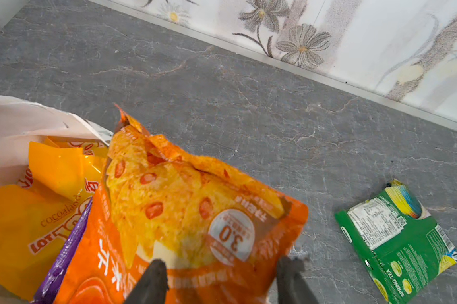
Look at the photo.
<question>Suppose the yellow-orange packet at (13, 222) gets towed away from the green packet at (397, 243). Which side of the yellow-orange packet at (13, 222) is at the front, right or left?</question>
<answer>left</answer>
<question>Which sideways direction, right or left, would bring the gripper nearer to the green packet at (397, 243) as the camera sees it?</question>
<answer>right</answer>
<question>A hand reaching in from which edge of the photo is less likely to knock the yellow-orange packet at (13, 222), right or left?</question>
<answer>right</answer>
